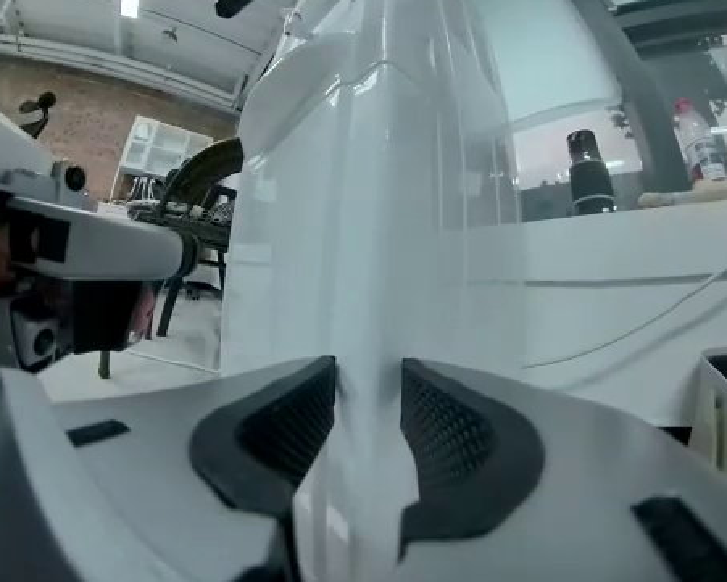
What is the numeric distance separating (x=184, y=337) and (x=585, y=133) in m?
1.41

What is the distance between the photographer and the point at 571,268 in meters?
0.27

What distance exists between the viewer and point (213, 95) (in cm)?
227.7

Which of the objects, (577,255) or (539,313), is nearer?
(577,255)

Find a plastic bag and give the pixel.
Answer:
(368,308)

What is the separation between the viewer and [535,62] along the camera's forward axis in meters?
0.47

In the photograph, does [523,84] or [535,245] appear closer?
[535,245]

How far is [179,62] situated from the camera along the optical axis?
182.4 cm

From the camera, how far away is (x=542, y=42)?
433 millimetres

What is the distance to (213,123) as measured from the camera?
2579 millimetres

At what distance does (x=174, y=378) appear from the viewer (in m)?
0.53

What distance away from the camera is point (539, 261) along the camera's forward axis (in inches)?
11.66

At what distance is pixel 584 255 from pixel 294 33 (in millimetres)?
522

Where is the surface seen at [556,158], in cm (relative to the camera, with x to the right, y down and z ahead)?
(57.5, -36.3, 51.8)

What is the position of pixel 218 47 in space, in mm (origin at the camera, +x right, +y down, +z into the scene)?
(-1844, -2811, 1739)

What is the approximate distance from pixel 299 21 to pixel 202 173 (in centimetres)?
36.0

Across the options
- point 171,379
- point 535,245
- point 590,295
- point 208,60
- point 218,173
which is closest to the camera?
point 590,295

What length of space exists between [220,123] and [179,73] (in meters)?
0.99
